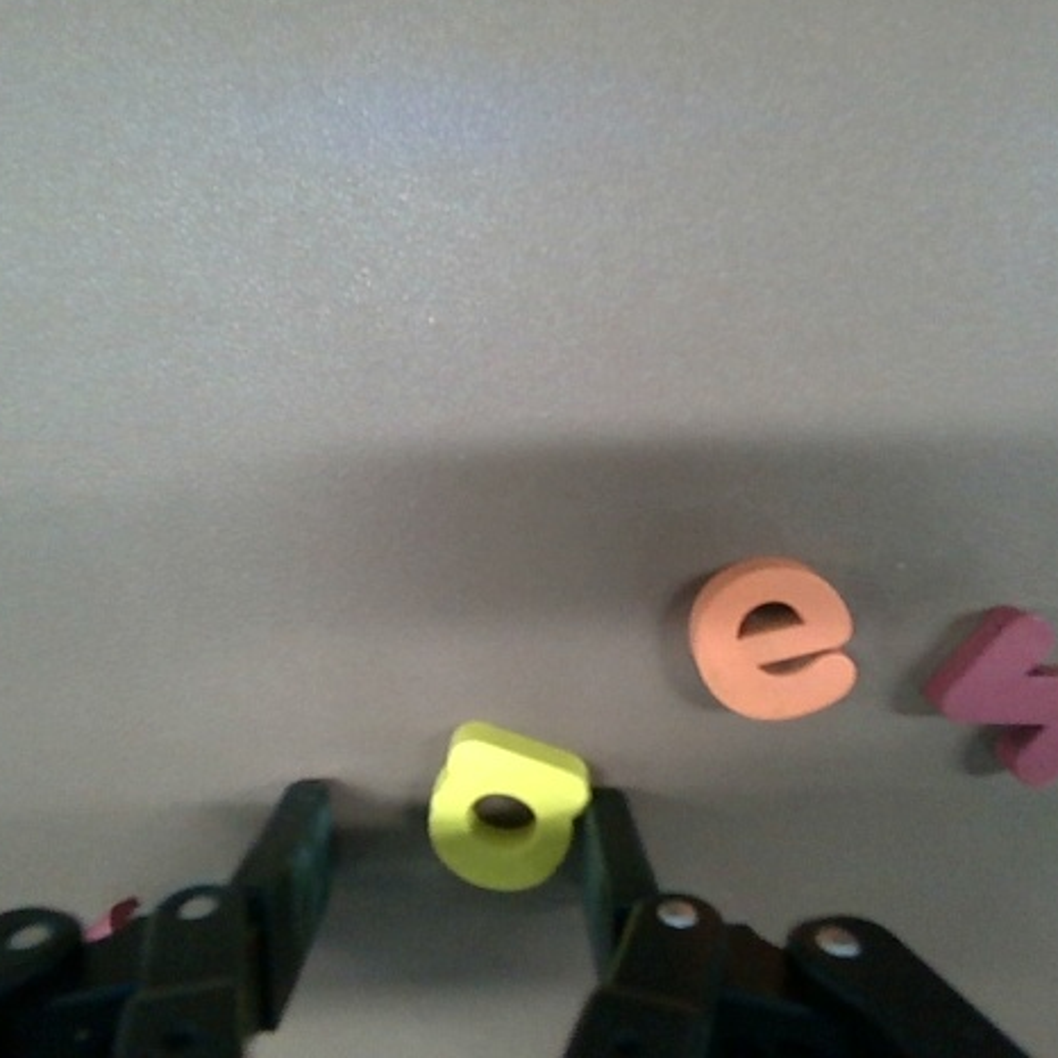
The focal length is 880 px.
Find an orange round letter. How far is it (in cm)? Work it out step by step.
Position in the image: (770, 639)
Endpoints: (767, 559), (774, 720)
Apparent size = √((774 - 767)² + (720 - 559)²) = 161 px
True size ≈ 2.6 cm
Distance from the camera = focal length × true size / apparent size = 880 × 2.6 / 161 = 14.2 cm
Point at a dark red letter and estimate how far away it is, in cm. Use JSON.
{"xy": [1025, 689], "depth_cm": 14.0}
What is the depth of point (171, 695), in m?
0.153
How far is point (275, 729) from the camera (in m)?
0.154
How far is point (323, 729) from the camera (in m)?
0.153
